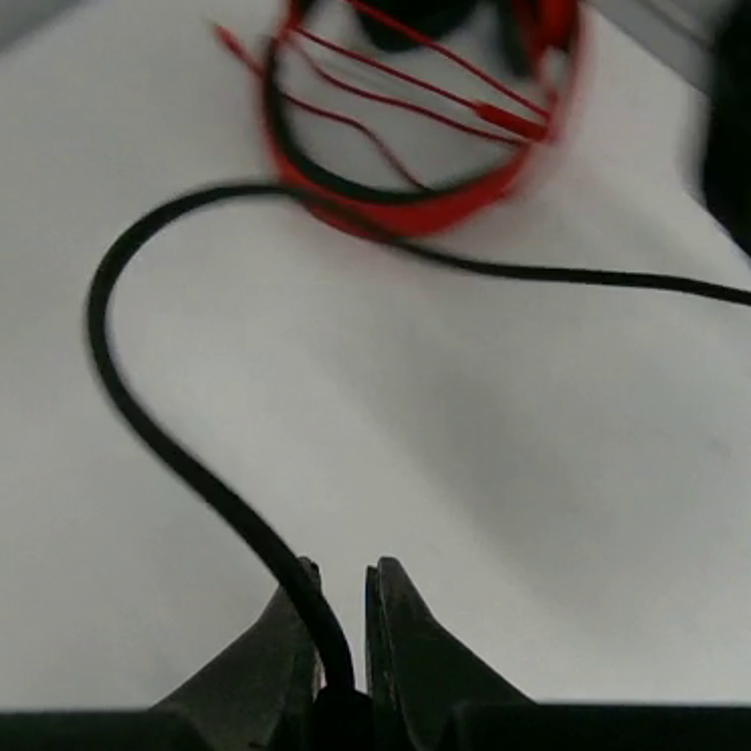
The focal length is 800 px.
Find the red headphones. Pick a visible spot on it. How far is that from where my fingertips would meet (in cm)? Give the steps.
Where the fingertips would meet: at (342, 576), depth ≈ 14.9 cm
Red headphones: at (408, 3), depth ≈ 45.3 cm
Forward = object depth - fingertip depth = 45.3 - 14.9 = 30.4 cm
Right of the fingertips ≈ 3.4 cm
Down from the fingertips ≈ -28.1 cm
Straight-line distance = √(forward² + right² + down²) = √(30.4² + 3.4² + (-28.1)²) = 41.5 cm
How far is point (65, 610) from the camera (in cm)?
38.8
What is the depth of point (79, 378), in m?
0.427
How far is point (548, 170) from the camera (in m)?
0.457
